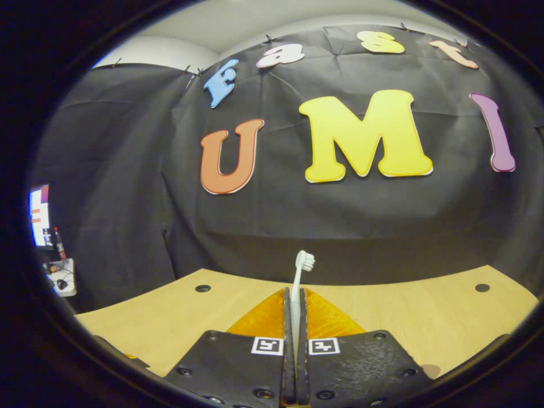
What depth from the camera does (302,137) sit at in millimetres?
522

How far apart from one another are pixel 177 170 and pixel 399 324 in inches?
40.56

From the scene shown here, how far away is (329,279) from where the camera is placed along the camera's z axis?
483 mm

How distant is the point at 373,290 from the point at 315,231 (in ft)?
0.868

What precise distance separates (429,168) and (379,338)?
1.584 feet

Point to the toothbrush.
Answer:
[300, 277]

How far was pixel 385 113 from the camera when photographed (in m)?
0.384

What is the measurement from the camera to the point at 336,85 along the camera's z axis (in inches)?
17.97

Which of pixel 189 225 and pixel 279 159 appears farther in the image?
pixel 189 225

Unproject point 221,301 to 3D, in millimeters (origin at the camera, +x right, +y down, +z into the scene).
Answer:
(-162, 323, 458)

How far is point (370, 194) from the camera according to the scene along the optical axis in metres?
0.425

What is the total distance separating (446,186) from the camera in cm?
30.2

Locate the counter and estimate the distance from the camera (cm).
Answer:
[416,317], 22.3 cm

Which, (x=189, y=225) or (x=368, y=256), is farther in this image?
(x=189, y=225)

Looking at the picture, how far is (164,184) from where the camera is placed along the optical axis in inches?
32.86

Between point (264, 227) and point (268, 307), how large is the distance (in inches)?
18.11

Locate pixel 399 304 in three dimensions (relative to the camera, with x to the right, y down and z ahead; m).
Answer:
(0.300, 0.284, 0.298)

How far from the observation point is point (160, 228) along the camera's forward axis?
83.3 cm

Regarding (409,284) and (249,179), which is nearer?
(409,284)
